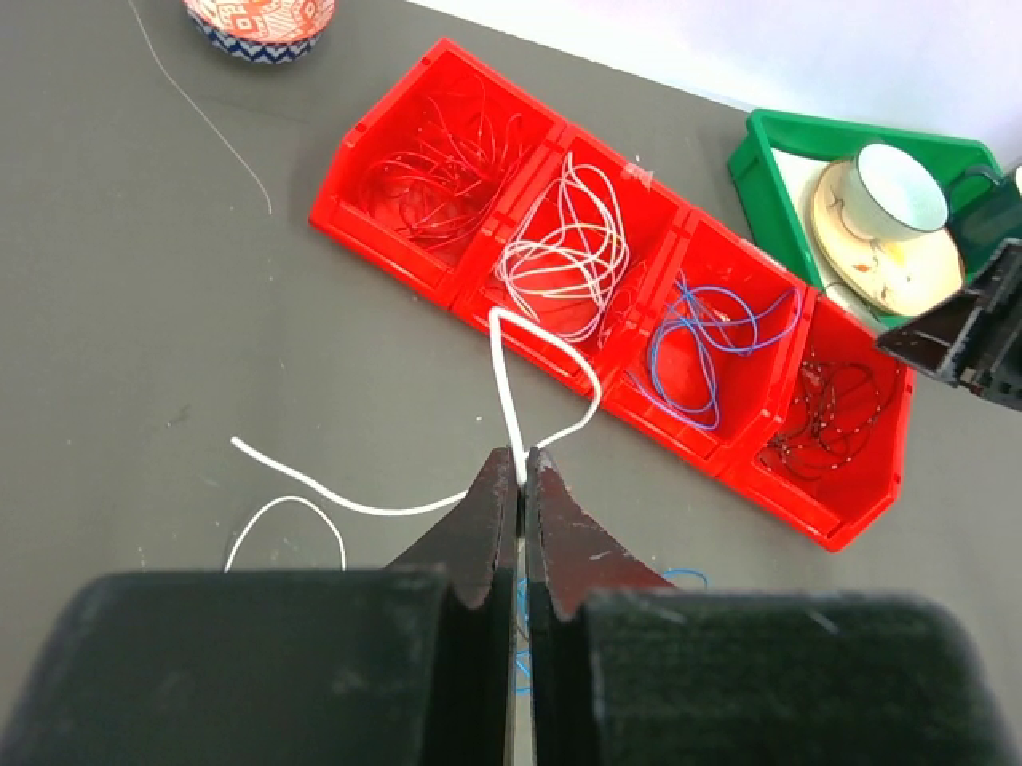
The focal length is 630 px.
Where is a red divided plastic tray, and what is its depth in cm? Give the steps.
Location: (676, 240)
Edges: (362, 120), (900, 478)
Size in the image = √((900 − 362)² + (478 − 120)²) = 646 px
Real size ≈ 47.8 cm
Distance = focal length × real size ÷ size in the image = 630 × 47.8 ÷ 646 = 46.6 cm
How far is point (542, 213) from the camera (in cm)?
51.4
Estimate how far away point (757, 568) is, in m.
0.497
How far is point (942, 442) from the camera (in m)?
0.623
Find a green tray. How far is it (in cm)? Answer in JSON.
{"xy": [810, 136], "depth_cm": 66.1}
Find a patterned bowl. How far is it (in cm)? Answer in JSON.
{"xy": [272, 23], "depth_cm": 51.5}
